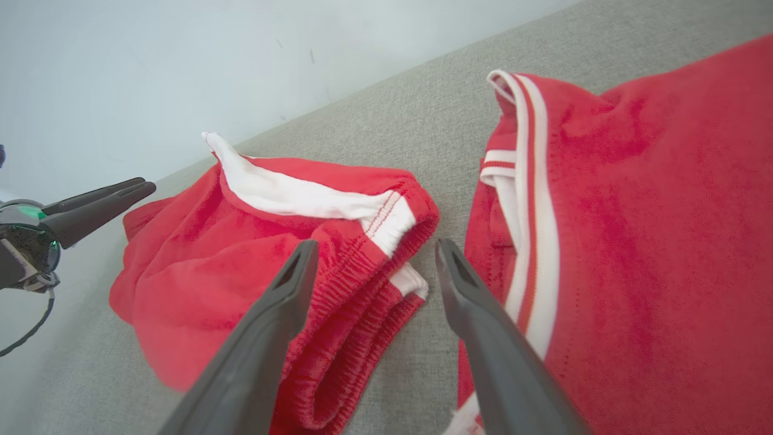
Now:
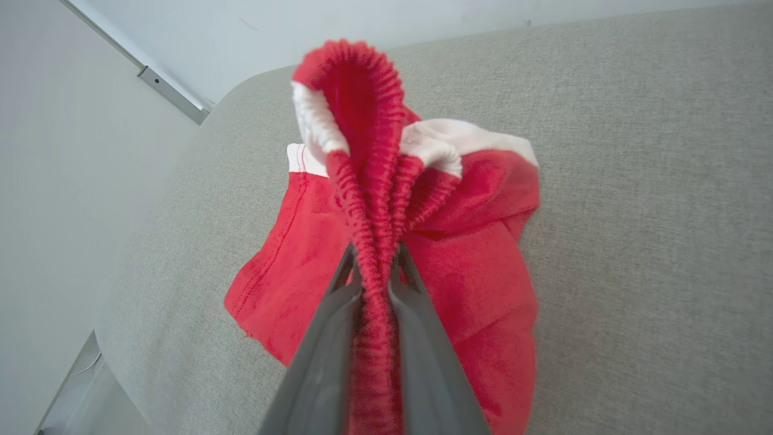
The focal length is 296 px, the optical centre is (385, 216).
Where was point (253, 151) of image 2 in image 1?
[91, 275]
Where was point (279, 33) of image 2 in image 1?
[146, 165]
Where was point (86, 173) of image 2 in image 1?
out of view
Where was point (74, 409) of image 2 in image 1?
out of view
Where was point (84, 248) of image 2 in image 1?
out of view
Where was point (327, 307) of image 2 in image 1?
on the gripper
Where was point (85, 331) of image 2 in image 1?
out of view
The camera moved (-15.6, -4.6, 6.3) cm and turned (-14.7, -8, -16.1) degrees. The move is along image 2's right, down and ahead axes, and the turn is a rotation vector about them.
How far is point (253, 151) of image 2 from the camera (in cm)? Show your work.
In image 1: (91, 275)
Lens distortion: too large to triangulate
Depth ≈ 32.4 cm
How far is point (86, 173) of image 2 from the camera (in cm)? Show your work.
In image 1: out of view, so can't triangulate
Depth ≈ 70.3 cm
